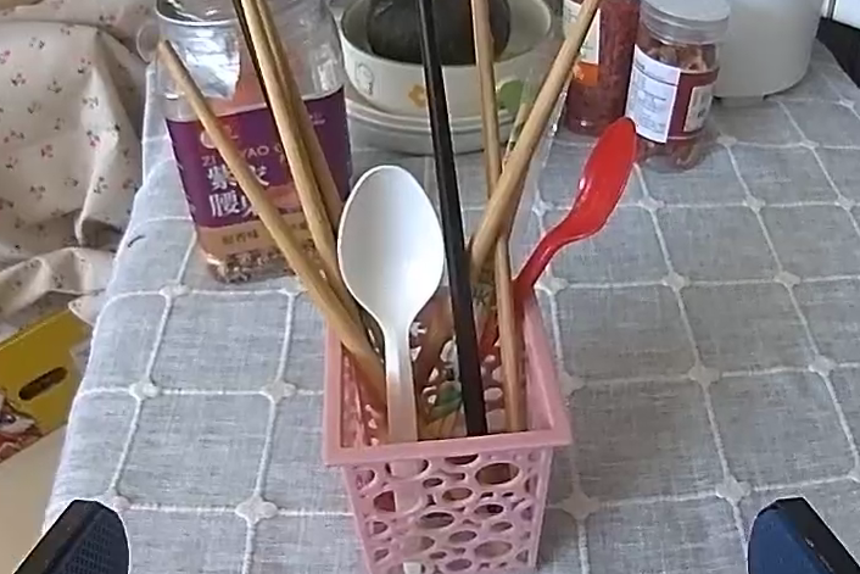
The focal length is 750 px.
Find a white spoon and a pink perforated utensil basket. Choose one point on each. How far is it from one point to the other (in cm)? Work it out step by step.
White spoon: at (392, 241), depth ≈ 25.2 cm
Pink perforated utensil basket: at (447, 511), depth ≈ 25.6 cm
Offset in the image plane ≈ 9.5 cm
Depth offset = 25.6 - 25.2 = 0.4 cm
Straight-line distance = √(offset in the image plane² + depth offset²) = √(9.5² + 0.4²) = 9.5 cm
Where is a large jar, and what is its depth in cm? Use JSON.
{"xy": [196, 16], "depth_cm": 34.8}
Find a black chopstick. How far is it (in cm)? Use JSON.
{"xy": [474, 401], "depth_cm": 26.8}
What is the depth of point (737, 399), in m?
0.358
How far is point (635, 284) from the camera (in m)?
0.421
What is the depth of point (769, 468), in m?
0.326
